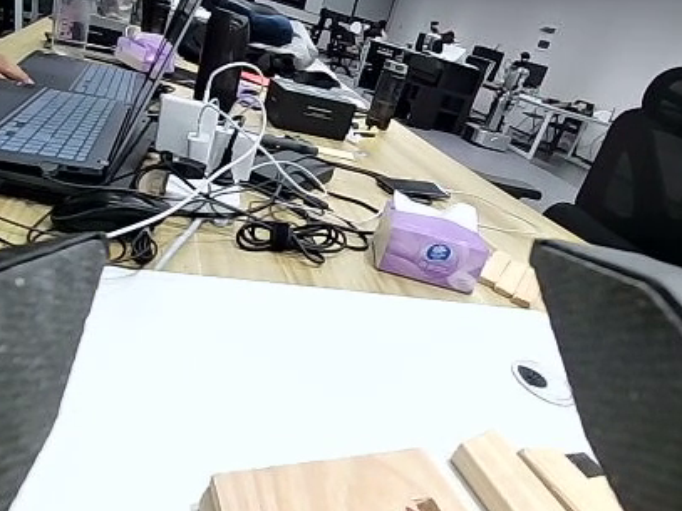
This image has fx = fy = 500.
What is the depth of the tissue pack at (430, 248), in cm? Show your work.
Physical span ≈ 9.2 cm
Endpoints: (422, 280), (440, 213)
Span in the image = √((440 - 422)² + (280 - 213)²) = 69 px
Depth = focal length × physical span / span in the image = 500 × 9.2 / 69 = 66.7 cm
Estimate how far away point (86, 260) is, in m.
0.087
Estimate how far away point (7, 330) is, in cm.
6.6
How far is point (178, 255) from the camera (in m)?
0.529
